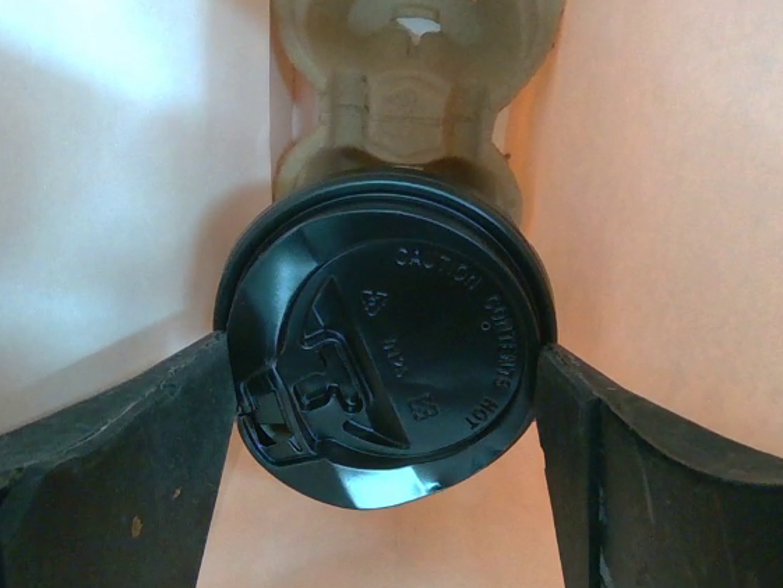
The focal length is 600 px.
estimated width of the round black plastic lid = 7.5 cm
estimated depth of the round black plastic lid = 13.7 cm
